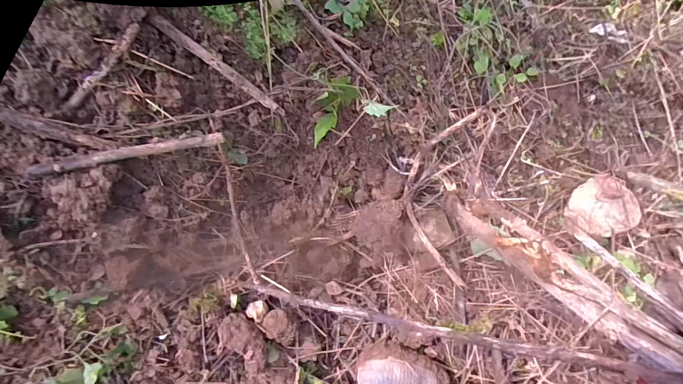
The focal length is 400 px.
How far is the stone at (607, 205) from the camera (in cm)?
54.4
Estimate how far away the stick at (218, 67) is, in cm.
39.1
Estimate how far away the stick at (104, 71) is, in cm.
35.9
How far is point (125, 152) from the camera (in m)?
0.367
